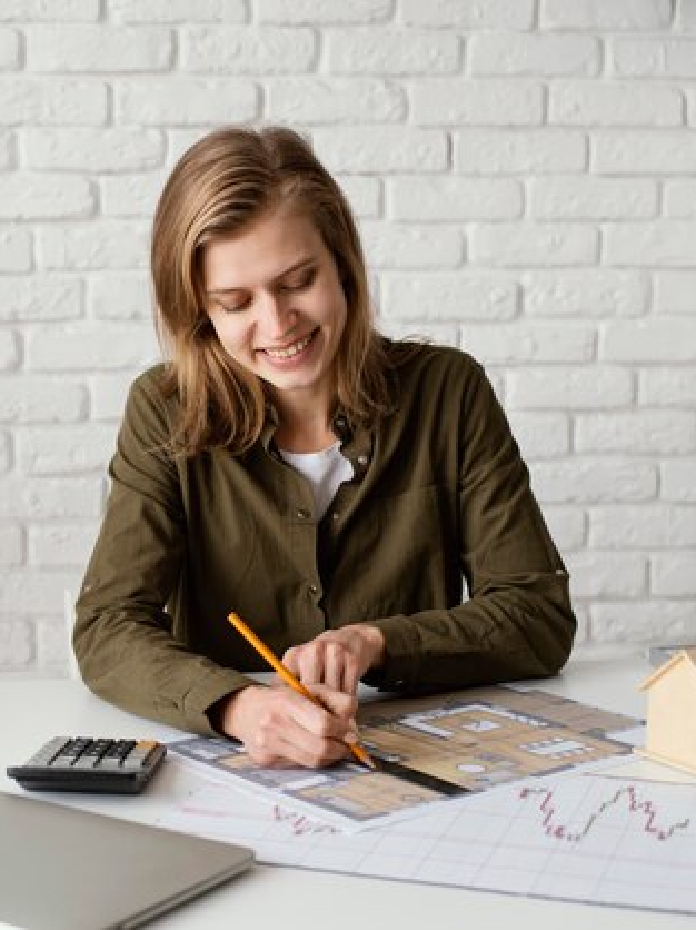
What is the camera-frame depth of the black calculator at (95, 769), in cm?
117.2
